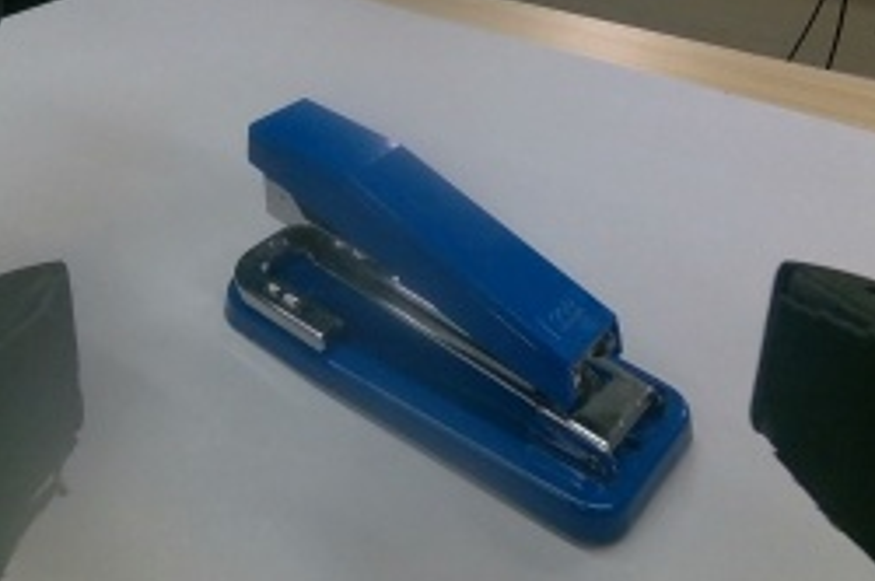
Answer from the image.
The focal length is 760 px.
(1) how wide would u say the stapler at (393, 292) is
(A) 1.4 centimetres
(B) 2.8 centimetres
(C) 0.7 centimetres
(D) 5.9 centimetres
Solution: (D) 5.9 centimetres
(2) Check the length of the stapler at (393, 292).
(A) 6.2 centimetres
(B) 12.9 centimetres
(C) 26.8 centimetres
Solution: (B) 12.9 centimetres
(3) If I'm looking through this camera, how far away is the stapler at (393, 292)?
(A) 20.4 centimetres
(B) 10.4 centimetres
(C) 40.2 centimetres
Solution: (A) 20.4 centimetres
